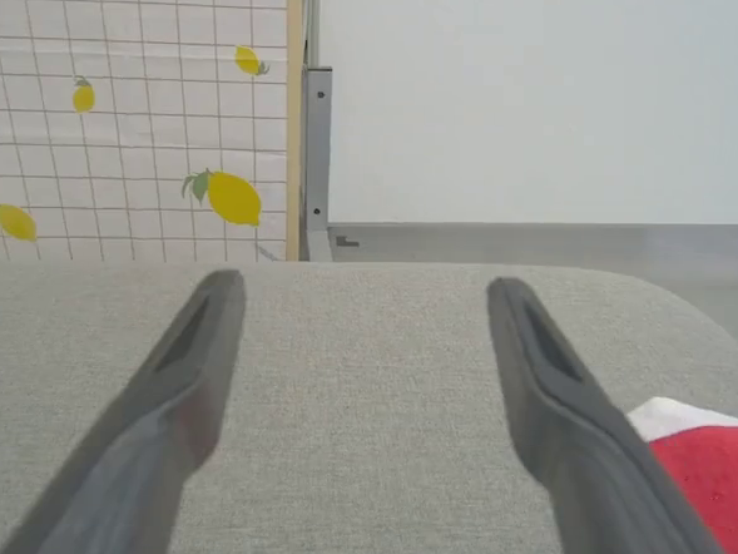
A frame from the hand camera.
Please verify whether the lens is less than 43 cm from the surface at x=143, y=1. nope
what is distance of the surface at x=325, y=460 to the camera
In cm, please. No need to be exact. 29 cm
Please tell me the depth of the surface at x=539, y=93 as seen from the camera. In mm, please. 1050 mm
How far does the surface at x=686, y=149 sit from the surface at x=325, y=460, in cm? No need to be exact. 110 cm
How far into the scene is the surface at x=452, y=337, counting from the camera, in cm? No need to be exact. 39 cm
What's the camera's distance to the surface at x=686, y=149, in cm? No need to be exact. 115 cm
